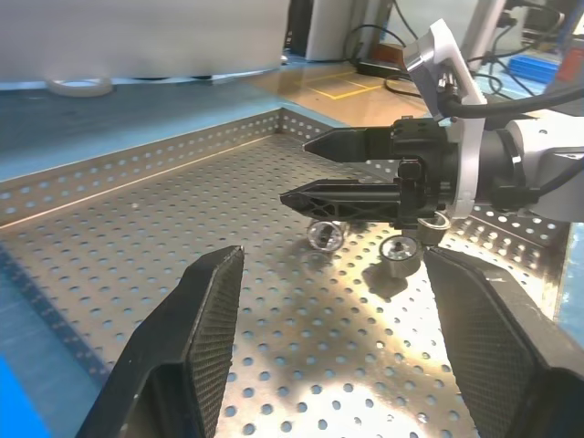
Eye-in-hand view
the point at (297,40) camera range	39.5in
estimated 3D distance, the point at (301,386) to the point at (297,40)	39.0in
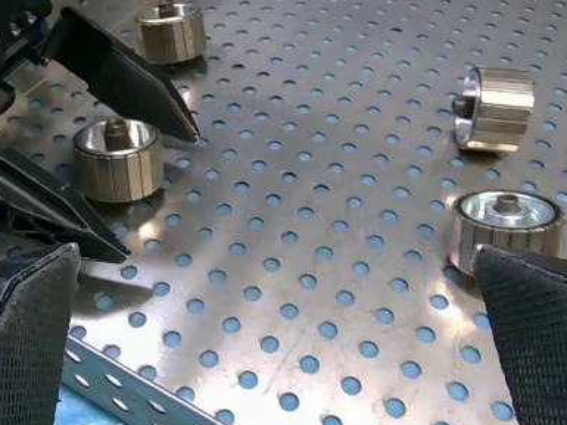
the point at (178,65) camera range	12.0in
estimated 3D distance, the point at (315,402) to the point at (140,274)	3.1in
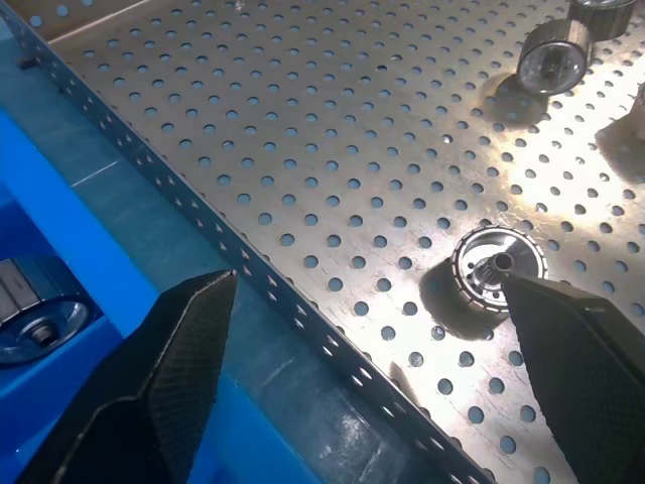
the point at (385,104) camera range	8.9in
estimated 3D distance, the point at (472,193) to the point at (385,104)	2.8in
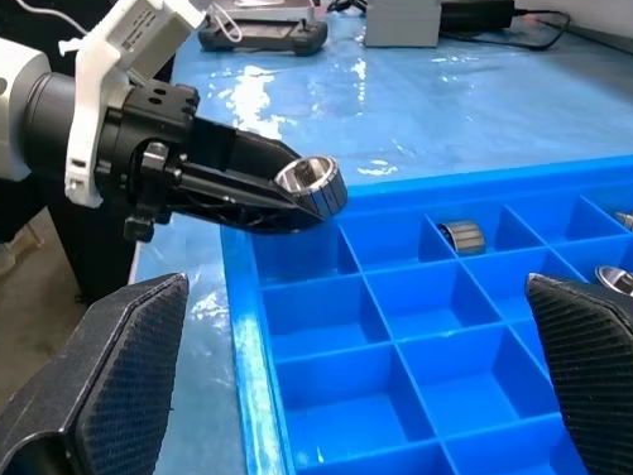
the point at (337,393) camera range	8.9in
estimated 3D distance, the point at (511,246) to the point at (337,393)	5.7in
